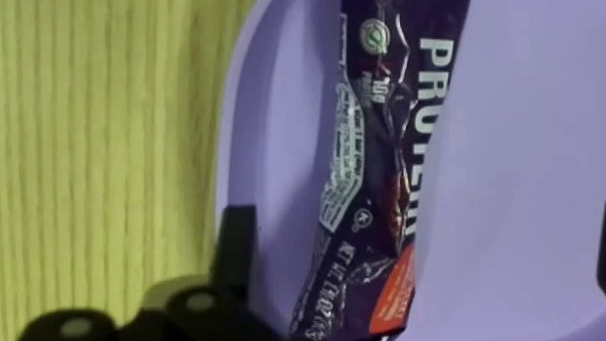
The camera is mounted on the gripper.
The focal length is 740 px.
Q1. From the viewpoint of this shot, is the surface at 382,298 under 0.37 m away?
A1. yep

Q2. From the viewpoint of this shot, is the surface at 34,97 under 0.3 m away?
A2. yep

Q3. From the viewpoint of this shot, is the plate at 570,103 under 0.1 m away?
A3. nope

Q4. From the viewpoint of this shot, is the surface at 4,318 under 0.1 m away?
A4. nope

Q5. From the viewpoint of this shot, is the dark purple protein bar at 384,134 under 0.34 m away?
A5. yep

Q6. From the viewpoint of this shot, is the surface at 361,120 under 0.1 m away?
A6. nope

